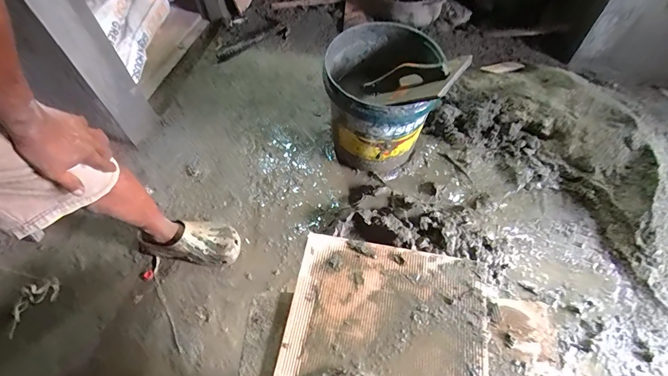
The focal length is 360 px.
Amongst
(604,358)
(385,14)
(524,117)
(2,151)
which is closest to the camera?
(2,151)

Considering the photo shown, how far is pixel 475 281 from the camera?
1.904 ft

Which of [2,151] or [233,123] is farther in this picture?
[233,123]

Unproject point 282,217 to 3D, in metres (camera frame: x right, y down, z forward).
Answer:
(-0.152, 0.086, 1.048)

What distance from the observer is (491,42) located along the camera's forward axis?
1.495m

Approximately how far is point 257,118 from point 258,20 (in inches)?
23.70

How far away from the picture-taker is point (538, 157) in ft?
3.685

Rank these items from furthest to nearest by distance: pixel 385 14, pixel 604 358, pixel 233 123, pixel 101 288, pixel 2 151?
1. pixel 385 14
2. pixel 233 123
3. pixel 101 288
4. pixel 604 358
5. pixel 2 151

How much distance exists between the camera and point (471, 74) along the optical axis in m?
1.420

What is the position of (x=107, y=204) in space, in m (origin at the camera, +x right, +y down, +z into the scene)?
(-0.454, 0.033, 0.718)

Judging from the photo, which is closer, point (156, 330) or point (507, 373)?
point (507, 373)

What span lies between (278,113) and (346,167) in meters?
0.325

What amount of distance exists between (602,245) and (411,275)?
0.759 m

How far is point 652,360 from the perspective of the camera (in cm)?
85.2

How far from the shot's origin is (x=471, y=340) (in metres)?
0.531

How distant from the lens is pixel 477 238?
0.933 meters

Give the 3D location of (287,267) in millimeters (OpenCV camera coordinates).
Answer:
(-125, 211, 956)

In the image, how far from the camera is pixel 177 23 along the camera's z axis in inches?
60.65

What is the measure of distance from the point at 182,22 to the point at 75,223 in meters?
0.960

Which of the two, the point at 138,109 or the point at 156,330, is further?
the point at 138,109

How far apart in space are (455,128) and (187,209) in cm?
87.0

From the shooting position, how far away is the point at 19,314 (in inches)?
35.95

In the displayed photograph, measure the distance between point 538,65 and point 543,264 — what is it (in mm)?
772
